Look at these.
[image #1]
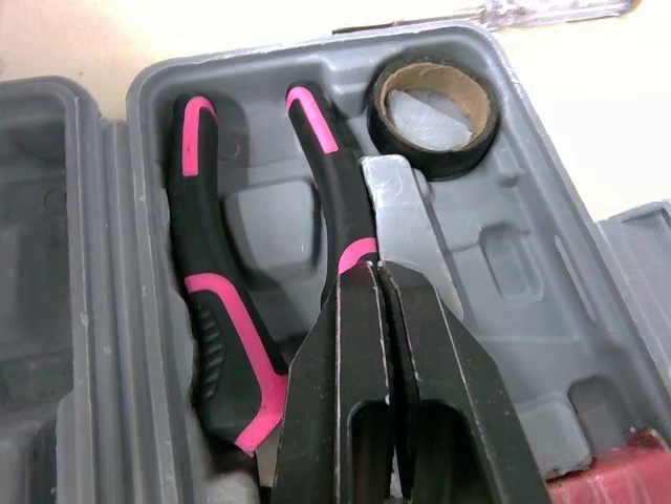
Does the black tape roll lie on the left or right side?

Right

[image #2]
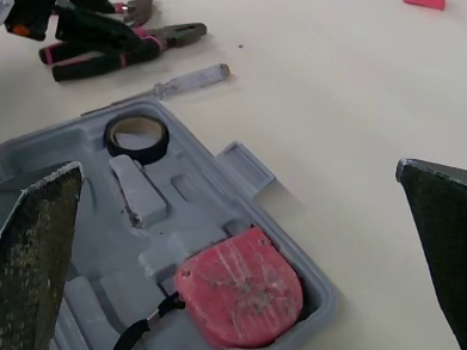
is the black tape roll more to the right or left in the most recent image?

Left

